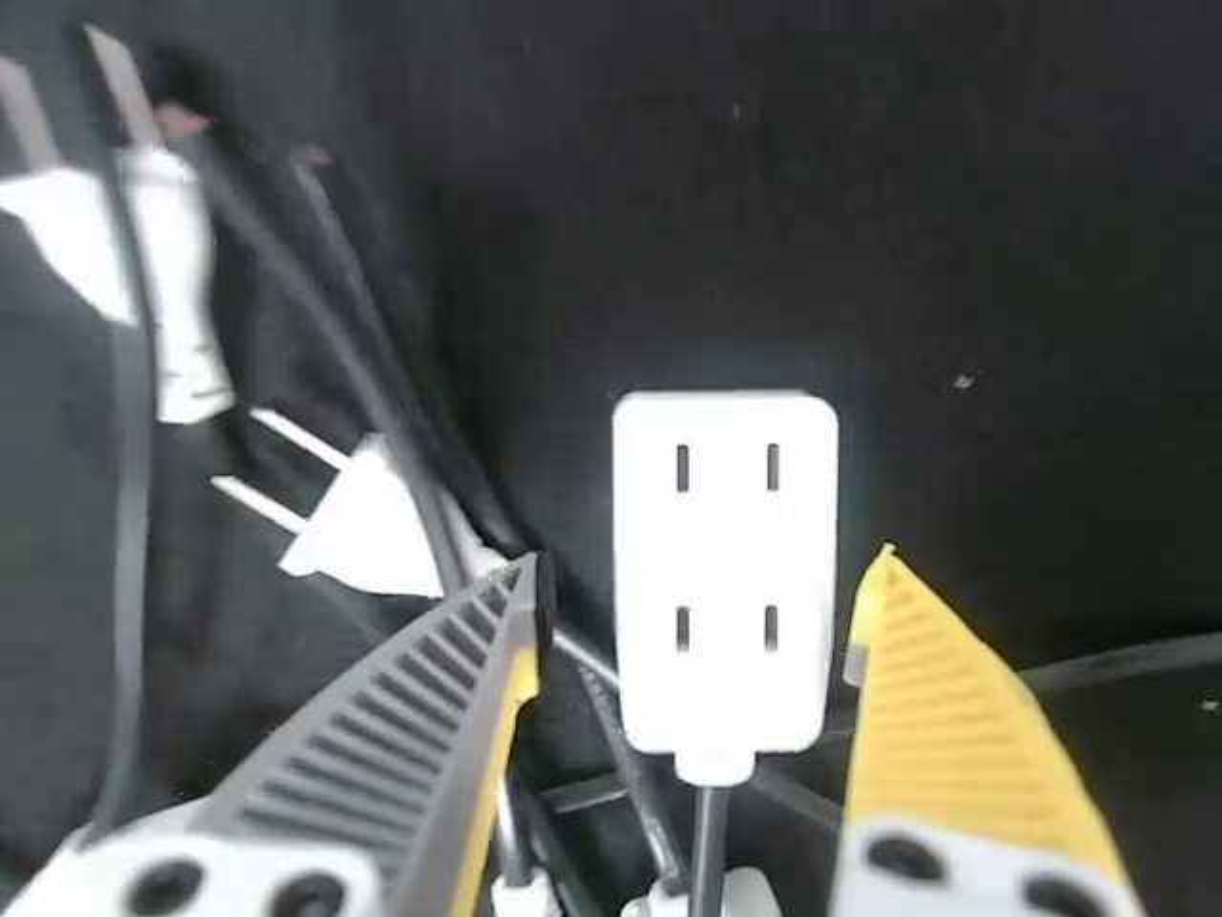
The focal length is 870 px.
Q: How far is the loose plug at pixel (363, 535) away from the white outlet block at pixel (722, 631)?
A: 5.3 cm
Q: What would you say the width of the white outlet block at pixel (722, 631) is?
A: 2.8 cm
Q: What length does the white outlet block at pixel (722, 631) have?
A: 5.1 cm
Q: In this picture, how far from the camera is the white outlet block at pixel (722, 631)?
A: 10.8 cm
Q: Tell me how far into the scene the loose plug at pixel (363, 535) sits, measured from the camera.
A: 12.5 cm
